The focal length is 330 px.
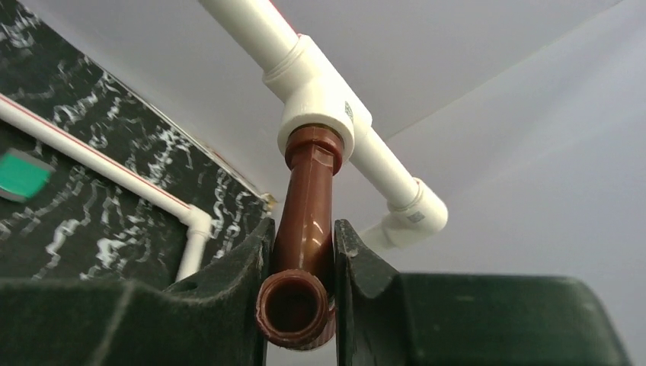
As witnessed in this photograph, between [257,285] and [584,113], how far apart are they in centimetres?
48.9

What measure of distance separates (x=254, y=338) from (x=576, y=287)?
7.3 cm

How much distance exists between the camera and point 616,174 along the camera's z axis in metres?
0.341

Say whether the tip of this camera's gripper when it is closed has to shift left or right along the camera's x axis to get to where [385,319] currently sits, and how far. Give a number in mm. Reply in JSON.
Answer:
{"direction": "right", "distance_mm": 16}

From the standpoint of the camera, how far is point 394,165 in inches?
8.47

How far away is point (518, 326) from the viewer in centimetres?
3.1

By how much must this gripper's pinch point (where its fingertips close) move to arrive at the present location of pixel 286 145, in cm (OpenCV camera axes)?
(-1.0, -3.7, 1.1)

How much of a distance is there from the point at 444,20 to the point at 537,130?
23.9 centimetres

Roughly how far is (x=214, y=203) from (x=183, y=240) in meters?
0.116

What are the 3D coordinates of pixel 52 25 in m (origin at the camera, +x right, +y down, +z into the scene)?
(-0.433, -0.257, 0.523)

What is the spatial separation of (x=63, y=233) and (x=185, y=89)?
334 mm

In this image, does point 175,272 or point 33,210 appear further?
point 175,272

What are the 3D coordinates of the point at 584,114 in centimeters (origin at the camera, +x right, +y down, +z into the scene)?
(33.0, -9.0, 41.2)

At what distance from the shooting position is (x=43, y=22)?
0.511m

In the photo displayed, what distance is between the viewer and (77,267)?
15.19 inches

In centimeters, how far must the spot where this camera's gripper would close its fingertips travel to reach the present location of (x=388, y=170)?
8.6

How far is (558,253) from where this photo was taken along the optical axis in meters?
0.333

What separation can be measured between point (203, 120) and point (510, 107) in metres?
0.554

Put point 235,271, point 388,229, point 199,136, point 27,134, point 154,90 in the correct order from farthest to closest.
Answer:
point 199,136
point 154,90
point 27,134
point 388,229
point 235,271

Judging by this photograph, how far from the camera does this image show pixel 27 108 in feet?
1.400

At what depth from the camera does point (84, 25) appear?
537mm

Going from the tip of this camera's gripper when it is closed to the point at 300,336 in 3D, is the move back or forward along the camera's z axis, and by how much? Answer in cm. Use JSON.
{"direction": "back", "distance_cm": 5.6}

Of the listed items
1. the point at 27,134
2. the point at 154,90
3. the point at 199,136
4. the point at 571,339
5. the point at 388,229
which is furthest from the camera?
the point at 199,136

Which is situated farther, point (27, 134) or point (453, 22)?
point (453, 22)

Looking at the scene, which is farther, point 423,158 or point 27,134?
point 423,158

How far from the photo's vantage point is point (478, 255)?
1.274 feet

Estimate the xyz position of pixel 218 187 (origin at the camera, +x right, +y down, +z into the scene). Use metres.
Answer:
(-0.210, 0.003, 0.657)
